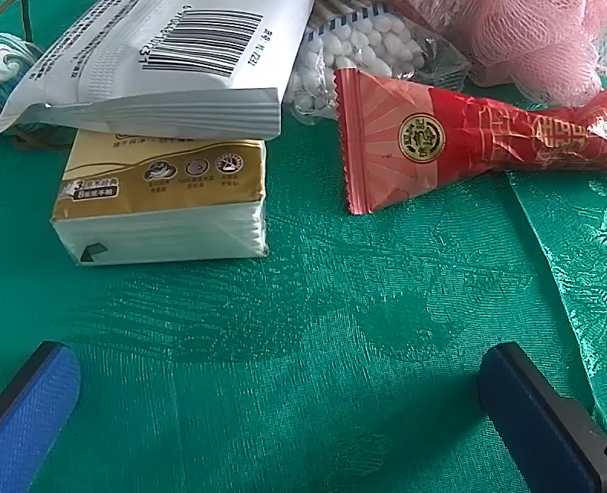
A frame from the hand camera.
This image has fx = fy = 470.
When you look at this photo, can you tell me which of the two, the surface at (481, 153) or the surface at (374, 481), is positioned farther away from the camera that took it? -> The surface at (481, 153).
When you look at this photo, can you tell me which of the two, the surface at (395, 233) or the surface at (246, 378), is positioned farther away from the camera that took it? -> The surface at (395, 233).
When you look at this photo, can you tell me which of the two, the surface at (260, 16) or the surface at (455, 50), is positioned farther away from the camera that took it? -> The surface at (455, 50).
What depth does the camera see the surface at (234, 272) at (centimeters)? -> 12.7 centimetres.
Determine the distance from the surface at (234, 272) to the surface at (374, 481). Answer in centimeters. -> 6.6 centimetres.
